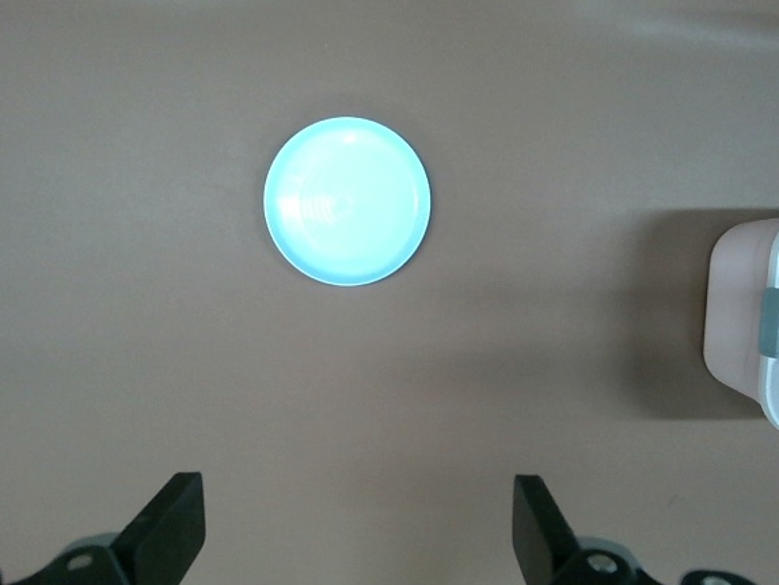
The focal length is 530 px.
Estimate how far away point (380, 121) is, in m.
0.594
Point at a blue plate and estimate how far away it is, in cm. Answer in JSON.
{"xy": [346, 198], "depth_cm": 59.6}
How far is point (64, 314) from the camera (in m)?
0.607
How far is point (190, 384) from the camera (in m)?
0.623
